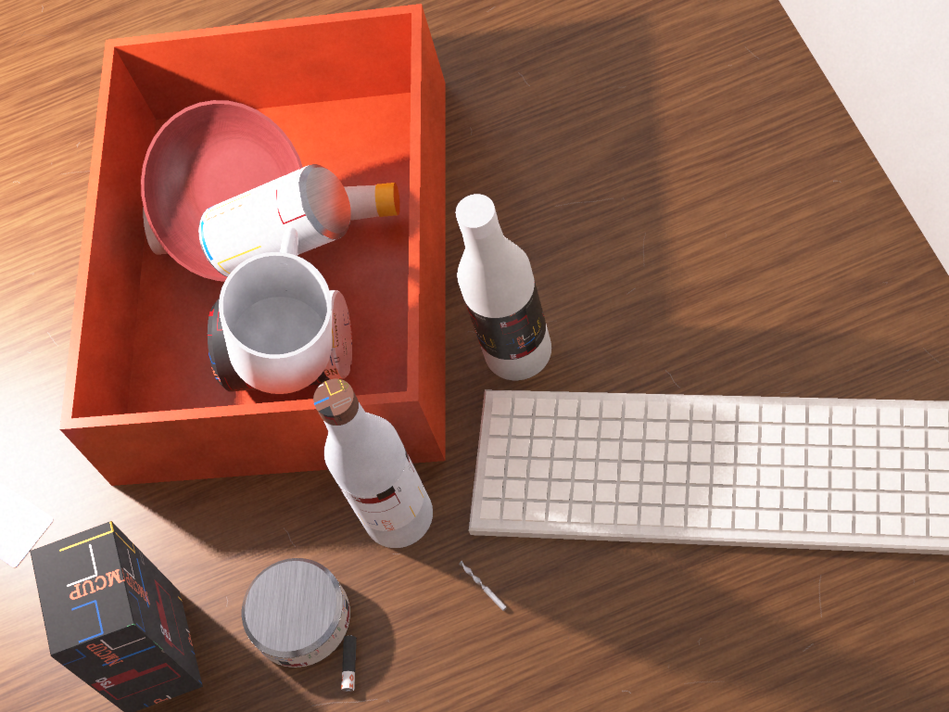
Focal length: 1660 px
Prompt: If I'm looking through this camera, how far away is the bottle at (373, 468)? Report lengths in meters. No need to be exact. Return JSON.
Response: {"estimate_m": 1.3}

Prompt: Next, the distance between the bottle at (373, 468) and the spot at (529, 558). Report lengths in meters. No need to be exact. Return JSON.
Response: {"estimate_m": 0.2}

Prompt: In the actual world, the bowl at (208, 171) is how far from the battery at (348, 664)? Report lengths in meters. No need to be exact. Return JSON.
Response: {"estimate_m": 0.5}

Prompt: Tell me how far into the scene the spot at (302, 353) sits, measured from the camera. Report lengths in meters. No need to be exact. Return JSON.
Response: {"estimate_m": 1.3}

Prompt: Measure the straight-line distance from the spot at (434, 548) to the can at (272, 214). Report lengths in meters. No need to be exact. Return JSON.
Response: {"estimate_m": 0.3}

